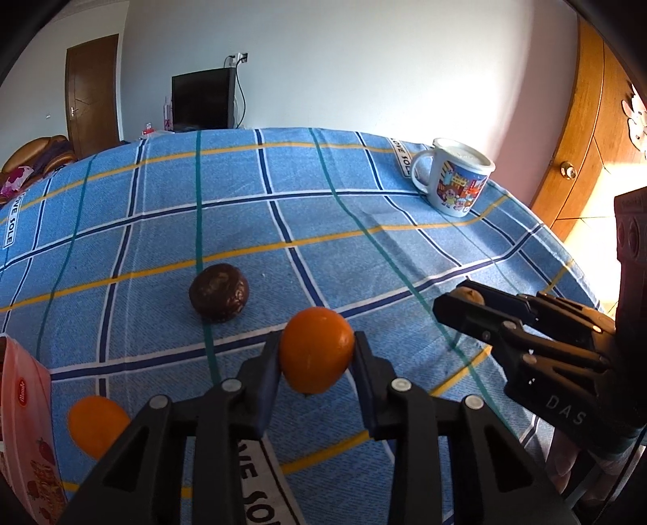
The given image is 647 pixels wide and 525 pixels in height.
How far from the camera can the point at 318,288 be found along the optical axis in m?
0.18

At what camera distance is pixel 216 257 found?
186mm

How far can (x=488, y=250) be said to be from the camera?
0.27 metres

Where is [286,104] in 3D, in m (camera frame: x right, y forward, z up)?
(-0.168, 1.118, 0.950)

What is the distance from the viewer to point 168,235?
195mm

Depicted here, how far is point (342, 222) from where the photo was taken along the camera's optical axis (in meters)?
0.24

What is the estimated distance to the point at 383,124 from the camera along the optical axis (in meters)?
0.94

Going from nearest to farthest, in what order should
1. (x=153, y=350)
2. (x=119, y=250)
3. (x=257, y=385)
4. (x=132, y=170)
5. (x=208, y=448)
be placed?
(x=208, y=448) → (x=257, y=385) → (x=153, y=350) → (x=119, y=250) → (x=132, y=170)

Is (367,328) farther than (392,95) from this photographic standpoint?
No

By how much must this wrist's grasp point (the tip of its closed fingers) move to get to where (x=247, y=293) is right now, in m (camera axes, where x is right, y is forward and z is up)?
(-0.043, 0.020, 0.024)

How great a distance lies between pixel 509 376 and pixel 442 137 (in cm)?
108.2

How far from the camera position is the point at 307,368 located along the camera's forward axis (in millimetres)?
97

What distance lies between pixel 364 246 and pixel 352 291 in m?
0.06

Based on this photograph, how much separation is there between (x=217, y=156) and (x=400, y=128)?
3.182ft

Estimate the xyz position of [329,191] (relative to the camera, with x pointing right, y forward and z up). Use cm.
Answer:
(1.5, 28.4, 10.2)

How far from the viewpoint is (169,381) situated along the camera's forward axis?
0.11 metres

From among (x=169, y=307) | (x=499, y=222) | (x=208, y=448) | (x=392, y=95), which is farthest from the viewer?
(x=392, y=95)

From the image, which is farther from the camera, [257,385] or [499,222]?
[499,222]

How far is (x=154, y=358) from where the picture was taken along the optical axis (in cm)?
11.9

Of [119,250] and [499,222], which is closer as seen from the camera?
[119,250]

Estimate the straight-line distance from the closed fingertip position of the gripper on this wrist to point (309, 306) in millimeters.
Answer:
39

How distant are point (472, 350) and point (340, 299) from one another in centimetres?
10.9

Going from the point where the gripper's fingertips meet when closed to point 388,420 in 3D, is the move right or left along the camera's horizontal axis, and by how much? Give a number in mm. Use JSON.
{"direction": "right", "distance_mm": 23}

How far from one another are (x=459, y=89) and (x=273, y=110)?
99.8cm

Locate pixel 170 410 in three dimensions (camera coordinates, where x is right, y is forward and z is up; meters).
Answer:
(-0.047, 0.060, -0.043)

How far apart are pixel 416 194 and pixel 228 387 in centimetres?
36.1

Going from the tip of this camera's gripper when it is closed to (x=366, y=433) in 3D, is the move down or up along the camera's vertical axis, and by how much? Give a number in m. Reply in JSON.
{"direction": "down", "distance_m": 0.049}
